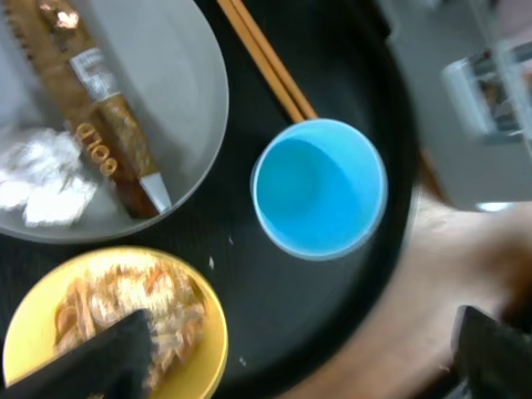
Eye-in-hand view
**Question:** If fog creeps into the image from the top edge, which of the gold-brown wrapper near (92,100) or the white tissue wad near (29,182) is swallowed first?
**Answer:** the gold-brown wrapper

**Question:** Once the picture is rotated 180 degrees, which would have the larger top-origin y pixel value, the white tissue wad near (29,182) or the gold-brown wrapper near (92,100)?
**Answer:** the gold-brown wrapper

